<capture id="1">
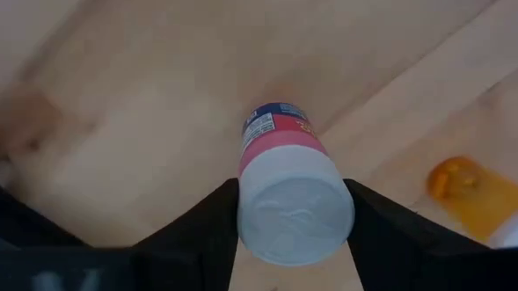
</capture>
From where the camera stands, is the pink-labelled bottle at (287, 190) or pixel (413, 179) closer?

Between the pink-labelled bottle at (287, 190) and pixel (413, 179), the lens is nearest to the pink-labelled bottle at (287, 190).

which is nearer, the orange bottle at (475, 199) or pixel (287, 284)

The nearer to the camera, of the orange bottle at (475, 199) and pixel (287, 284), is the orange bottle at (475, 199).

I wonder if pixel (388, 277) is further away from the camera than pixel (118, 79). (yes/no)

No.

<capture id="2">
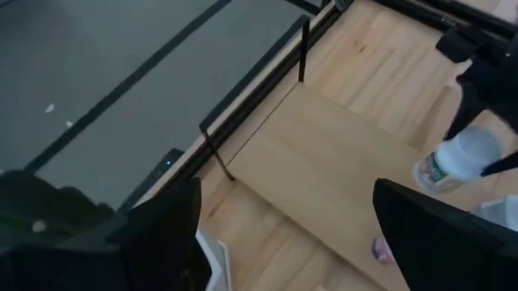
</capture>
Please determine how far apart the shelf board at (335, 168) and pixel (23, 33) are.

Straight-line distance, the shelf board at (335, 168) to pixel (23, 33): 2262 mm.

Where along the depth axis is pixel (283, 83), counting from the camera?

The z-distance from the camera to pixel (283, 83) is 533 mm.

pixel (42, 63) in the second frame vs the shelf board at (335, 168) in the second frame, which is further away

Of pixel (42, 63) in the second frame and the shelf board at (335, 168) in the second frame, the more remote from the camera is pixel (42, 63) in the second frame.

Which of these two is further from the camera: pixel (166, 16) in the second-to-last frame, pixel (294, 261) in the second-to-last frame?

From the camera's viewpoint, the farther of pixel (166, 16) in the second-to-last frame and pixel (294, 261) in the second-to-last frame is pixel (166, 16) in the second-to-last frame.

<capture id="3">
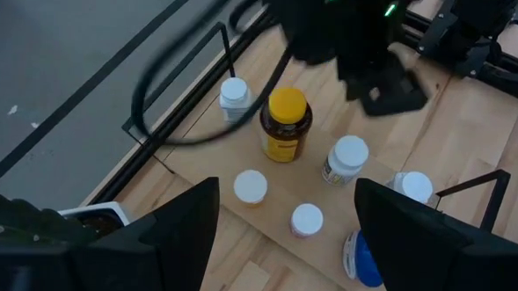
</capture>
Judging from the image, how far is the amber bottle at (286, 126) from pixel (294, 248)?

A string stretched from the amber bottle at (286, 126) to pixel (294, 248) would measure 186 mm.

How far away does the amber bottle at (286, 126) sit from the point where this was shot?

The distance between the lens and the amber bottle at (286, 126) is 361 mm.

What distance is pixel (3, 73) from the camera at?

From the lens, pixel (3, 73) is about 1674 mm away.

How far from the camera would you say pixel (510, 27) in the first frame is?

The estimated depth of pixel (510, 27) in the first frame from the camera is 163 mm.

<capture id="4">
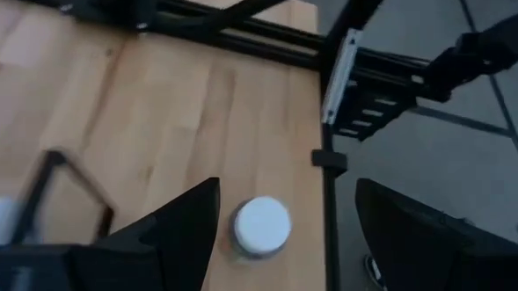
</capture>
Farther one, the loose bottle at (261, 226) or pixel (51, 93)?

Out of the loose bottle at (261, 226) and pixel (51, 93), the one further from the camera is pixel (51, 93).

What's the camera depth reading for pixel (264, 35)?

Measured from the camera, pixel (264, 35) is 523 mm away.

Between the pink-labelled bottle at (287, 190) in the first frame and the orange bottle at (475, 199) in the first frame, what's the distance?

The actual distance between the pink-labelled bottle at (287, 190) in the first frame and the orange bottle at (475, 199) in the first frame is close to 143 mm.

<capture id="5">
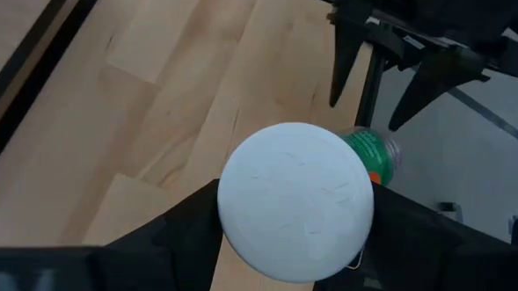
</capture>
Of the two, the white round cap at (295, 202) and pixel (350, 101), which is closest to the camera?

Comparing the white round cap at (295, 202) with pixel (350, 101), the nearer to the camera is the white round cap at (295, 202).

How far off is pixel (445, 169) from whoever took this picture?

The camera is separated from pixel (445, 169) by 1509 mm.

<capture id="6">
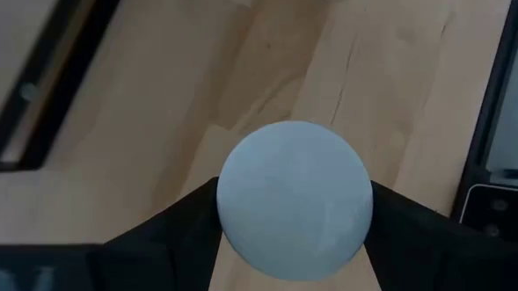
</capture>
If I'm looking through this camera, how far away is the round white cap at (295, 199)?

The picture puts the round white cap at (295, 199) at a depth of 85 mm.

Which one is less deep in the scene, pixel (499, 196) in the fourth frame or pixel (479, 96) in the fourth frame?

Out of pixel (499, 196) in the fourth frame and pixel (479, 96) in the fourth frame, closest to the camera is pixel (499, 196) in the fourth frame.

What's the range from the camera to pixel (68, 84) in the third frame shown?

Relative to the camera, pixel (68, 84) in the third frame shown sits at a depth of 1625 mm.

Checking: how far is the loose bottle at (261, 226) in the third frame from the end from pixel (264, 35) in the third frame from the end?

distance from the loose bottle at (261, 226) in the third frame from the end to pixel (264, 35) in the third frame from the end is roughly 379 mm

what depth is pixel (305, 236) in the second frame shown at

The camera sees pixel (305, 236) in the second frame shown at a depth of 423 mm.

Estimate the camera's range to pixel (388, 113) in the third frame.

In camera coordinates, pixel (388, 113) in the third frame has a depth of 233 mm.

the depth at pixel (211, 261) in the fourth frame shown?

Pixel (211, 261) in the fourth frame shown is at a depth of 348 mm.

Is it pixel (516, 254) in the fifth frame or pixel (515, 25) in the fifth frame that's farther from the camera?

Given pixel (516, 254) in the fifth frame and pixel (515, 25) in the fifth frame, the farther one from the lens is pixel (515, 25) in the fifth frame.

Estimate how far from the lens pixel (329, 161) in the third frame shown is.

The distance from the camera to pixel (329, 161) in the third frame shown is 398 mm.

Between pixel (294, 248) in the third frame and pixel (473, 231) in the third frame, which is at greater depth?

Of pixel (294, 248) in the third frame and pixel (473, 231) in the third frame, the more distant from the viewpoint is pixel (294, 248) in the third frame.

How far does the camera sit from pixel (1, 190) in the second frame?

Pixel (1, 190) in the second frame has a depth from the camera of 139 mm.

